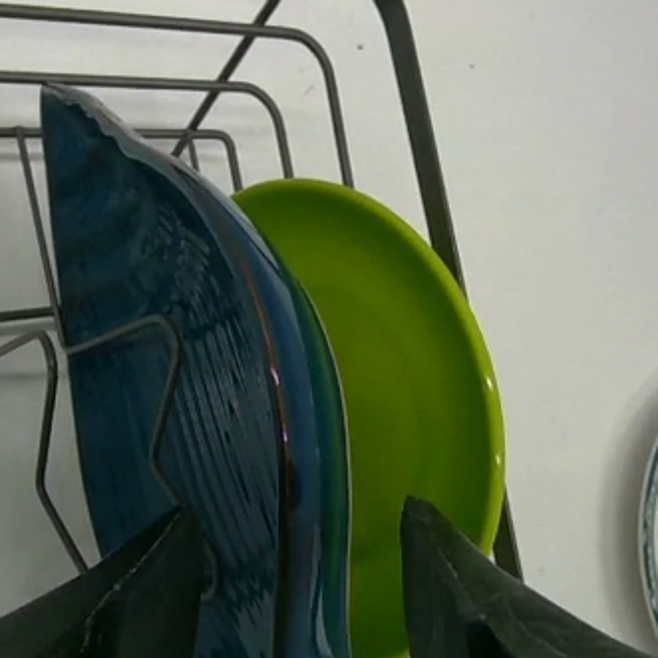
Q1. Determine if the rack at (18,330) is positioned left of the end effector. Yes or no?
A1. Yes.

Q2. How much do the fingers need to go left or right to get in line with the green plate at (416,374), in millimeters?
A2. 29 mm right.

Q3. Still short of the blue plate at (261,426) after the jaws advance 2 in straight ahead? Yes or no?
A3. No.

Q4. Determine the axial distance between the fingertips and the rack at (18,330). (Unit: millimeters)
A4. 119 mm.

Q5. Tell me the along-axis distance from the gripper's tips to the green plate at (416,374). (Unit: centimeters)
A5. 6.6 cm.

